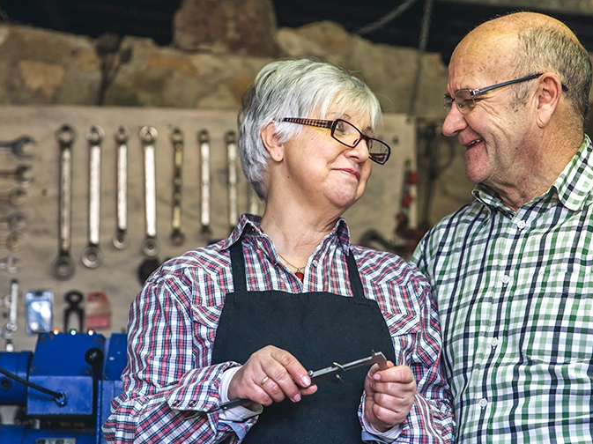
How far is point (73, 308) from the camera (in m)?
4.098
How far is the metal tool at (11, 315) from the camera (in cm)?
403.9
